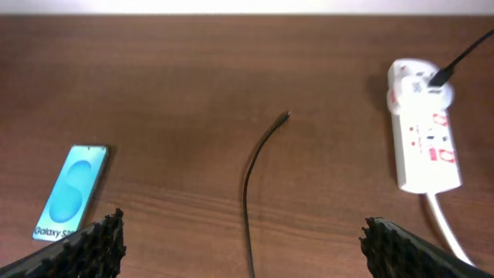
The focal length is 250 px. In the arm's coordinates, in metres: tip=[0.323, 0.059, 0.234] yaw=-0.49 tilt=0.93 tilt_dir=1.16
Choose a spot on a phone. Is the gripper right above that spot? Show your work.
Phone: at (62, 215)
Where the gripper would land: (266, 260)
Offset right in the image ≈ -0.291 m
Offset up in the image ≈ 0.055 m
Image right, in the arm's axes = (cos(yaw), sin(yaw)) = (cos(-0.49), sin(-0.49)) = (0.882, -0.471)
Image up, in the arm's axes = (-sin(yaw), cos(yaw)) = (0.471, 0.882)
Move = offset right * image right + offset up * image up = -0.291 * (0.882, -0.471) + 0.055 * (0.471, 0.882) = (-0.231, 0.186) m
Goal = tip + move = (0.323, 0.059) + (-0.231, 0.186) = (0.092, 0.245) m
Distance to move = sqrt((-0.231)^2 + 0.186^2) = 0.297 m
Lined up (within 0.02 m)? 0.297 >= 0.02, so no
